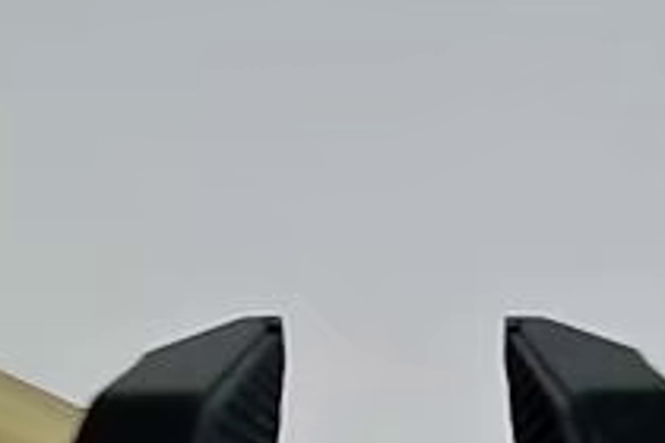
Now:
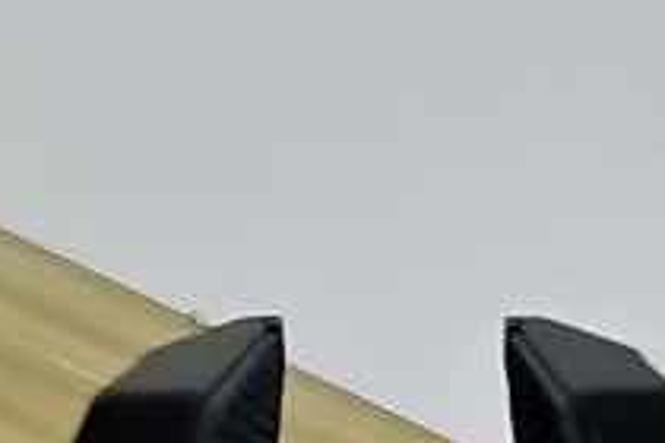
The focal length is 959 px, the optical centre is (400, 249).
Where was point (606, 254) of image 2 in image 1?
hidden
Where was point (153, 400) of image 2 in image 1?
on the gripper
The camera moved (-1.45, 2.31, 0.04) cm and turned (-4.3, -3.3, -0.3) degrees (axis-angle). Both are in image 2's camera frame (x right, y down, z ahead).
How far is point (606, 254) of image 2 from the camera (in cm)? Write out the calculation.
Same point in image 1: hidden, so can't triangulate
Depth ≈ 66.1 cm
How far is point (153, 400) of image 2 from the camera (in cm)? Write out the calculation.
Same point in image 1: it moves with the camera, so can't triangulate
Depth ≈ 7.4 cm
